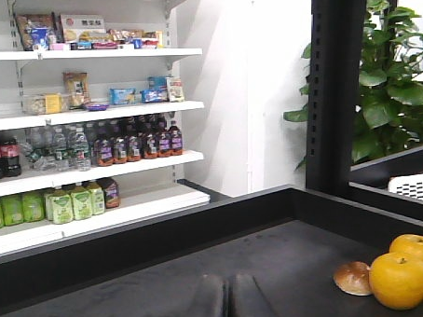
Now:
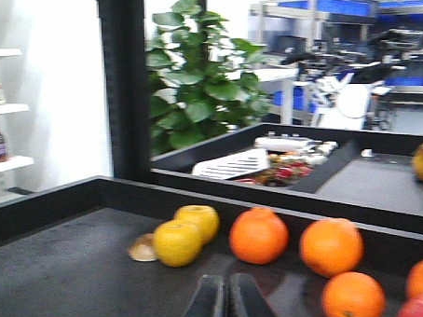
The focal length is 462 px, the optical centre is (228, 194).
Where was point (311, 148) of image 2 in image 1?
out of view
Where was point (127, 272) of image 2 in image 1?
[336, 306]
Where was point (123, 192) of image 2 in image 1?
[319, 206]
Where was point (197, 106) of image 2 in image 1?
[377, 110]
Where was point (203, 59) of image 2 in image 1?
[387, 58]
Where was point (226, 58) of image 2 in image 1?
[414, 58]
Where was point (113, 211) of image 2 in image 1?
[305, 225]
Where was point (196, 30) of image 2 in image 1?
[380, 27]
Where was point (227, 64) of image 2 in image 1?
[414, 65]
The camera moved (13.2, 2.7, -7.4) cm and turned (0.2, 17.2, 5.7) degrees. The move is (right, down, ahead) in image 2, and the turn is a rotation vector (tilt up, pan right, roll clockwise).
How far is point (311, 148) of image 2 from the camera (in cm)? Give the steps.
Same point in image 1: out of view, so can't triangulate
Depth by eye: about 145.4 cm
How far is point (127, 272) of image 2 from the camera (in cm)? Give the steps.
Same point in image 1: (336, 306)
Lens distortion: small
Corrected for the turn = (336, 306) rotated by (-0.2, -17.2, -5.7) degrees = (206, 300)
Parallax in x = 206 - 127 = 79 px
Pixels from centre = 206 - 228 = -22 px
Depth = (focal length * move right - pixels from centre * move ahead) / parallax = (462 * 13.2 - (-22) * (-7.4)) / 79 = (6098.4 - 162.8) / 79 = 5935.6 / 79 = 75.1 cm
